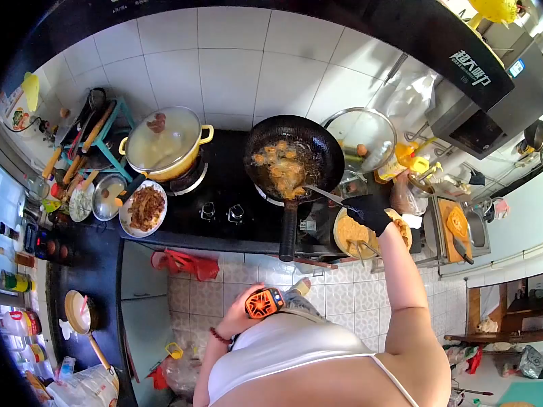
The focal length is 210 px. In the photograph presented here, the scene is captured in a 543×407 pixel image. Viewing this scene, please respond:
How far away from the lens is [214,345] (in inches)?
14.47

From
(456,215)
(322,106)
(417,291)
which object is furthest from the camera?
(456,215)

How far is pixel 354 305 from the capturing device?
1391 mm

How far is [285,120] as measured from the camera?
0.705 metres

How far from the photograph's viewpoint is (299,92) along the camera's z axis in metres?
0.713

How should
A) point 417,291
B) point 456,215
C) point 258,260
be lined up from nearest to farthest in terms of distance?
point 417,291
point 456,215
point 258,260

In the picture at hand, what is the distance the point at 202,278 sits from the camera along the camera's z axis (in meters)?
0.993

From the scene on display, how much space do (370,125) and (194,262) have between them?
1.059 metres

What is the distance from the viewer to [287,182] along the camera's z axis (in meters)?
0.628

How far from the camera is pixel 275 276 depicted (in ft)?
4.780

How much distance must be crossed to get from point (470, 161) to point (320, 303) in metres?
1.405

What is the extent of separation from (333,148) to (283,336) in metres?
0.571

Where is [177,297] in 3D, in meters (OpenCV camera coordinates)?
(-0.669, 0.632, 1.238)

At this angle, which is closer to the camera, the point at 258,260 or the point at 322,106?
the point at 322,106

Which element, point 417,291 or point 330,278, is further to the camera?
point 330,278

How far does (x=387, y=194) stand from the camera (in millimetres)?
895

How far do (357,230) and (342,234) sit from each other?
0.080m

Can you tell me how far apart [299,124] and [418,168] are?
58.5cm

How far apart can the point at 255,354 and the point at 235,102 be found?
33.06 inches

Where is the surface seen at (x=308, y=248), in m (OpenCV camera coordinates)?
(0.140, 0.172, 0.785)

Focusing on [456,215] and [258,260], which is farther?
[258,260]

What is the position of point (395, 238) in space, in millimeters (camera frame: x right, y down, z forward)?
(269, 76, 395)

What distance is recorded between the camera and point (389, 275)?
384 mm
